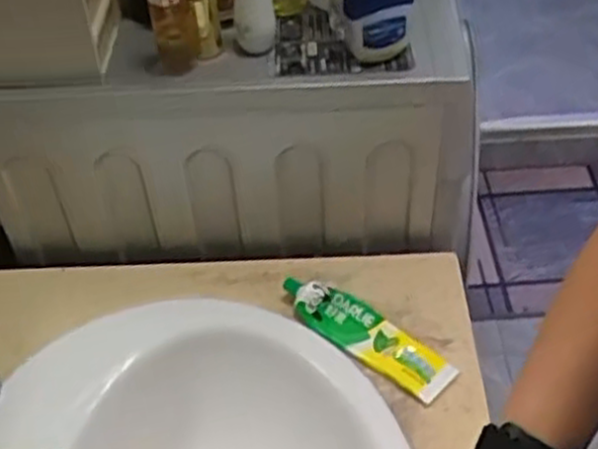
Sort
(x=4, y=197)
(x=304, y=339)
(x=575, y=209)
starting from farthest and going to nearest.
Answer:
(x=575, y=209)
(x=4, y=197)
(x=304, y=339)

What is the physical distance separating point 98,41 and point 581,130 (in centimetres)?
161.1

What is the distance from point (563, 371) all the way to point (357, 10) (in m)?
0.455

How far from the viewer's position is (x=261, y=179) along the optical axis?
2.891 feet

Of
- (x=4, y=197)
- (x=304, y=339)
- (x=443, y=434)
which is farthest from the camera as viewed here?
(x=4, y=197)

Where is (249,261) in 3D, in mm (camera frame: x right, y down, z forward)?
(-59, 45, 947)

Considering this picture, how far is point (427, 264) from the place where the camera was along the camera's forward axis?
92.4 cm

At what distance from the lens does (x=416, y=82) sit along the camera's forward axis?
0.815 m

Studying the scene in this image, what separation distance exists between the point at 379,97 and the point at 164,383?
14.98 inches

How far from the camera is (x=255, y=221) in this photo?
928mm

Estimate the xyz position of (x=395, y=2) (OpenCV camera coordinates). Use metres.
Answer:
(0.097, -0.220, 0.802)

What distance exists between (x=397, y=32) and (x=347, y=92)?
78 mm

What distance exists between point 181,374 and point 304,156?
272 millimetres

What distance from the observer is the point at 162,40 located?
0.858 metres

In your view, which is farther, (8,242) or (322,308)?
(8,242)

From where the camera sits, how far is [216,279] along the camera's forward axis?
935 millimetres

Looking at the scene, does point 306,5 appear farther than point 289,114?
Yes

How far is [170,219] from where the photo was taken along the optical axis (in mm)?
1003

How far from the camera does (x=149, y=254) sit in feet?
3.309

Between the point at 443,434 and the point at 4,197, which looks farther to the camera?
the point at 4,197

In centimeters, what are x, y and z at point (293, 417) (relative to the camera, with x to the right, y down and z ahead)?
(-0.7, 21.9, 88.7)

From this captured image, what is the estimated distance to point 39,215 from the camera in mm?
947

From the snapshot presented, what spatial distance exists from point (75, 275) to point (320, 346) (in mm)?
317
